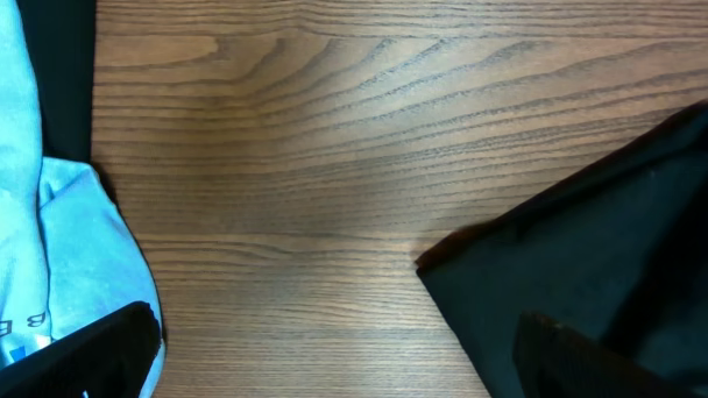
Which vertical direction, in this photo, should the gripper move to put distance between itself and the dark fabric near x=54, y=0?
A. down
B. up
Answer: A
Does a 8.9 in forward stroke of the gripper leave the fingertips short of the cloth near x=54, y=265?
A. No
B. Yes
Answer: A
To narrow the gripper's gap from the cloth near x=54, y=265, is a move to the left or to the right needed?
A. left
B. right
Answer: A
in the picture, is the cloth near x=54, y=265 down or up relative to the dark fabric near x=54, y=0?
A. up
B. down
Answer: B
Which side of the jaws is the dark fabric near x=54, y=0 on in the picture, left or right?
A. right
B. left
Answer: B
